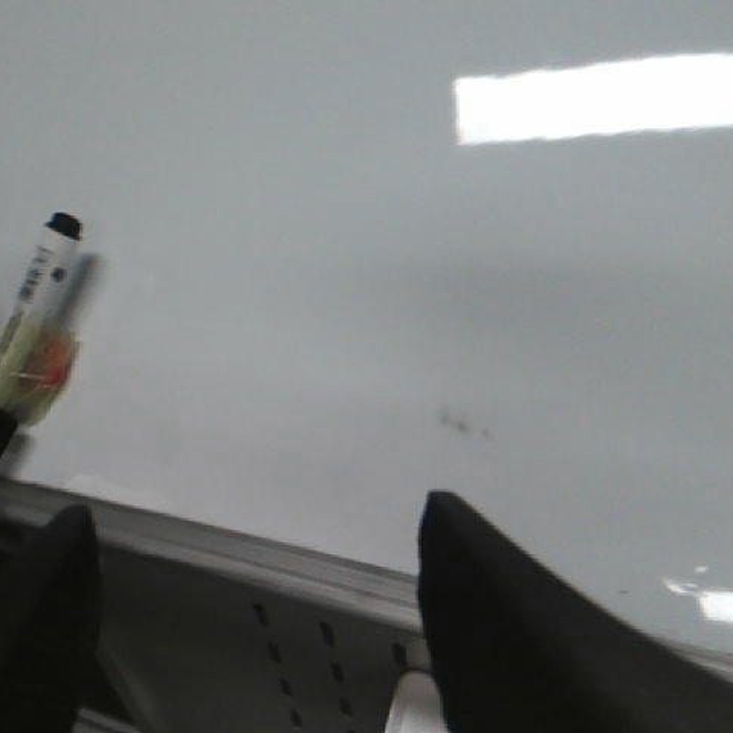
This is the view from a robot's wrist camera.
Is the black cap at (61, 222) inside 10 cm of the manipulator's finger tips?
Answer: No
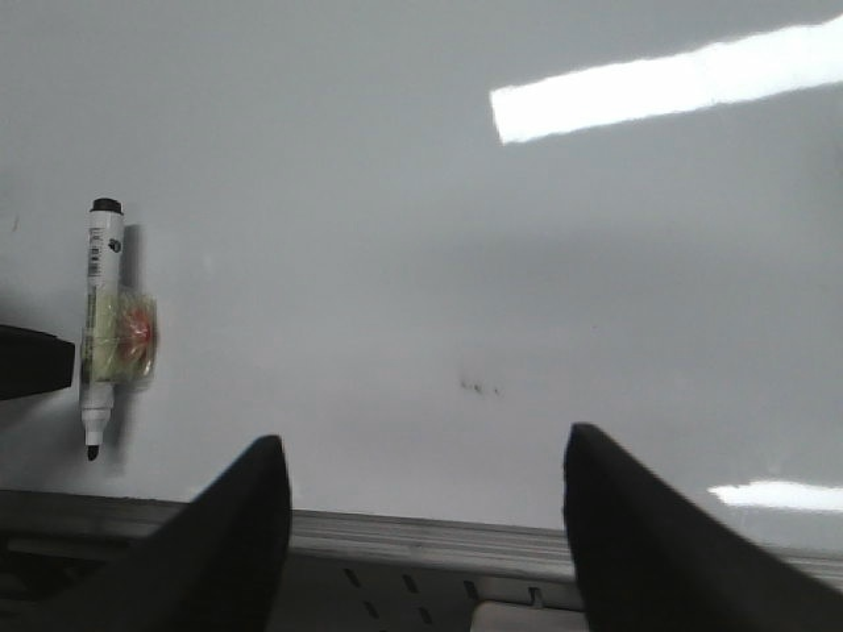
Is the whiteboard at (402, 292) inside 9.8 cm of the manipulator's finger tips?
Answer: No
